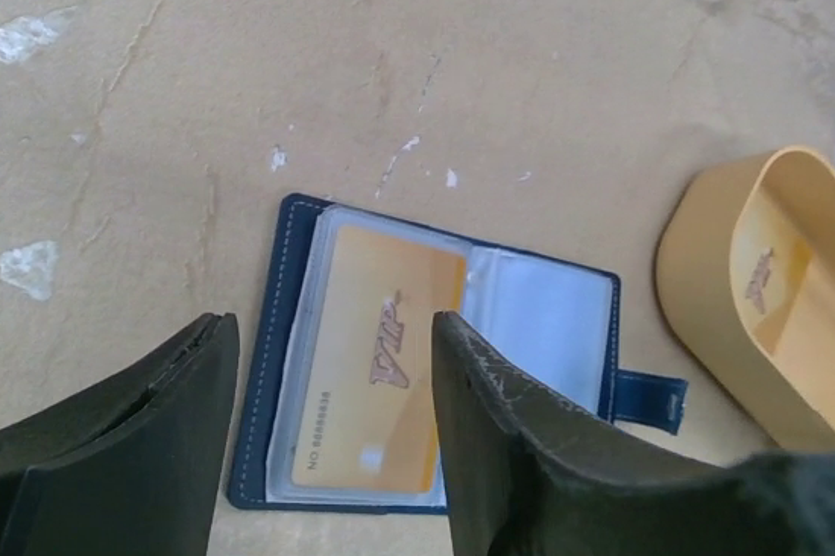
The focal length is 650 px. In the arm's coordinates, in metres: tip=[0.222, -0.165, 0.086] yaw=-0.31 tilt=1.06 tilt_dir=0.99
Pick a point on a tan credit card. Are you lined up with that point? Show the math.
Tan credit card: pixel (368, 432)
Going straight down, the gripper lands at: (243, 327)
Error right in the picture: about 0.041 m
Error up in the picture: about -0.034 m
Picture right, in the arm's axes = (cos(yaw), sin(yaw)) = (cos(-0.31), sin(-0.31)) = (0.952, -0.305)
Picture up, in the arm's axes = (-sin(yaw), cos(yaw)) = (0.305, 0.952)
Move = error right * picture right + error up * picture up = 0.041 * (0.952, -0.305) + (-0.034) * (0.305, 0.952) = (0.029, -0.045) m
Target = tip + move = (0.222, -0.165) + (0.029, -0.045) = (0.251, -0.210) m
Distance to move = sqrt(0.029^2 + (-0.045)^2) = 0.054 m
Lined up (within 0.02 m)? 0.054 >= 0.02, so no
